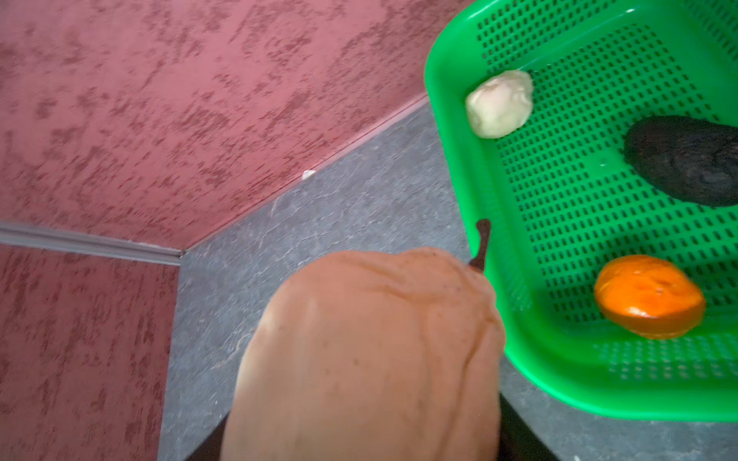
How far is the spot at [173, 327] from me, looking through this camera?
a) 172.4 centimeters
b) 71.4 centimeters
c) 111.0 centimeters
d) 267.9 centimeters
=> b
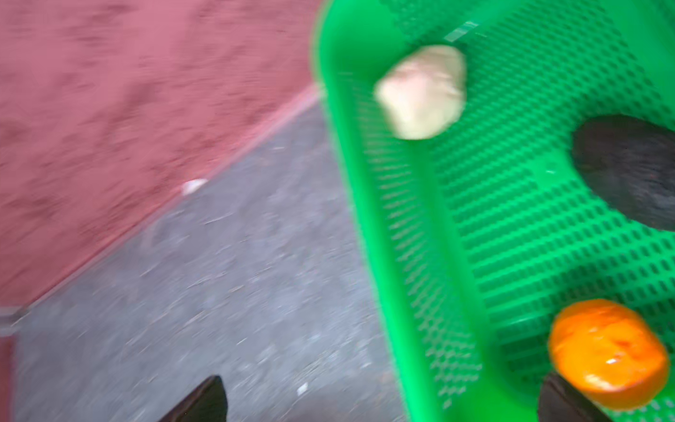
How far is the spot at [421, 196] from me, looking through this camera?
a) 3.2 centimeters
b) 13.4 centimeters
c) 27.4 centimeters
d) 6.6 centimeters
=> c
